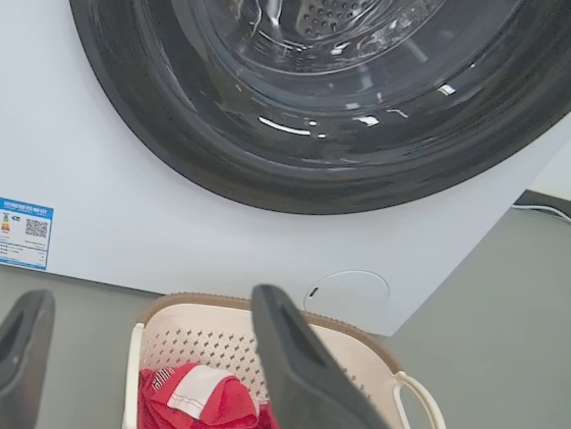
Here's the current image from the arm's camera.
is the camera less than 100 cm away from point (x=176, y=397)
yes
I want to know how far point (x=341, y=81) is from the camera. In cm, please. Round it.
Point (x=341, y=81) sits about 60 cm away.
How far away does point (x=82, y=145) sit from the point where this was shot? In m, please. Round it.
0.57 m, roughly.
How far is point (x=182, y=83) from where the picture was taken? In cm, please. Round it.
Approximately 53 cm.
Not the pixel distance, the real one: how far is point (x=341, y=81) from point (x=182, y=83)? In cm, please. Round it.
Estimated: 18 cm.
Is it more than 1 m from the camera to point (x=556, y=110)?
no
